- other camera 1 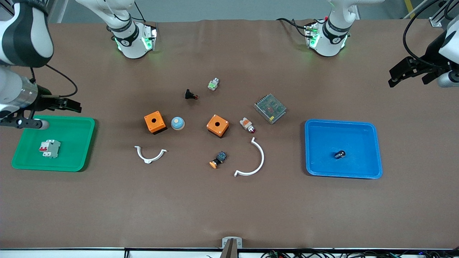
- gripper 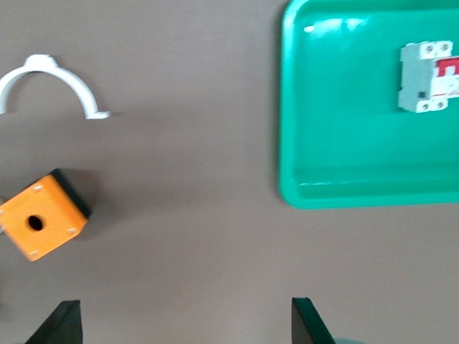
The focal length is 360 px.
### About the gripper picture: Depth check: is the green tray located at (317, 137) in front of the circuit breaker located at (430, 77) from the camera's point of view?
No.

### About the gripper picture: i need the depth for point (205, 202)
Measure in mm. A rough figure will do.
488

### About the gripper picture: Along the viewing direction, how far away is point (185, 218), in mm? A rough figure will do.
493

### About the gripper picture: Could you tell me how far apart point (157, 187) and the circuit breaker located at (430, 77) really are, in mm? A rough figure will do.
349

